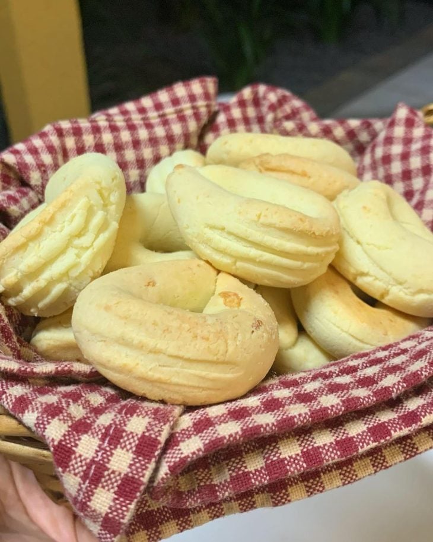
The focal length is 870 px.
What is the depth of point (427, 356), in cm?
32.6
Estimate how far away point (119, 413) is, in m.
0.293
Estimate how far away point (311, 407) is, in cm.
30.2
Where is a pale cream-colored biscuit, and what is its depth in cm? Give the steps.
Pixel: (177, 332)
Endpoints: (73, 314), (276, 348)
Size in the image = √((276 - 73)² + (348 - 314)²) = 206 px
True size ≈ 7.2 cm
Distance from the camera = focal length × true size / size in the image = 870 × 7.2 / 206 = 30.4 cm
